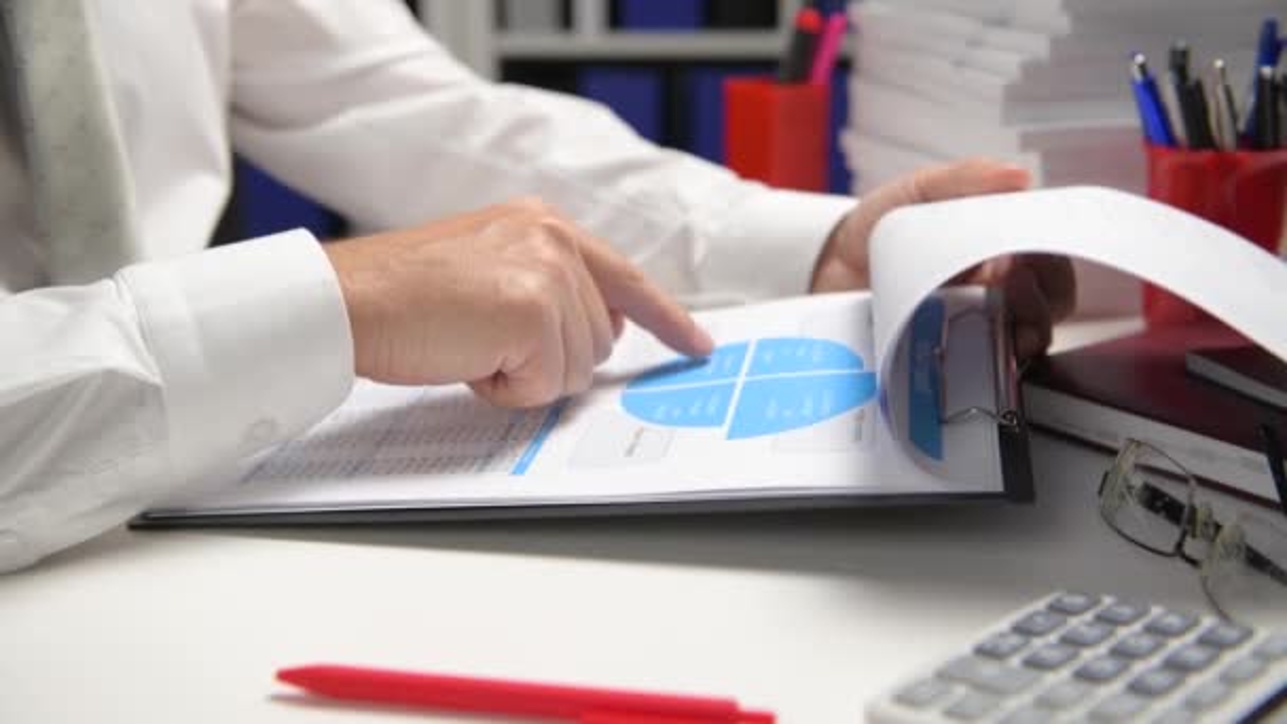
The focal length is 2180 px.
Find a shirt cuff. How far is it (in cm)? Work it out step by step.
Position in the image: (244, 346)
Opposite edges: (204, 471), (280, 233)
Size in pixels = sqrt((280 - 204)^2 + (471 - 233)^2) = 250 px
Actual size ≈ 8.3 cm
Distance = focal length * actual size / size in pixels = 2180 * 8.3 / 250 = 72.4 cm
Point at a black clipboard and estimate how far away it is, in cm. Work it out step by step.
Position in the image: (708, 507)
Opposite edges: (130, 526), (1025, 424)
Size in pixels = sqrt((1025 - 130)^2 + (526 - 424)^2) = 901 px
Actual size ≈ 29.2 cm
Distance = focal length * actual size / size in pixels = 2180 * 29.2 / 901 = 70.7 cm
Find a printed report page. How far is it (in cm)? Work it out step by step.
Position in the image: (623, 428)
Opposite edges: (153, 511), (985, 428)
Size in pixels = sqrt((985 - 153)^2 + (511 - 428)^2) = 836 px
Actual size ≈ 28.5 cm
Distance = focal length * actual size / size in pixels = 2180 * 28.5 / 836 = 74.3 cm
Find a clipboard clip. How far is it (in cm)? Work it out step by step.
Position in the image: (1000, 369)
Opposite edges: (985, 418), (987, 295)
Size in pixels = sqrt((987 - 985)^2 + (418 - 295)^2) = 123 px
Actual size ≈ 4.3 cm
Distance = focal length * actual size / size in pixels = 2180 * 4.3 / 123 = 76.2 cm
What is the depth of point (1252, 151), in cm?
90.0
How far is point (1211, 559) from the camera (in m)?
0.67
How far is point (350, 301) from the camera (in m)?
0.74
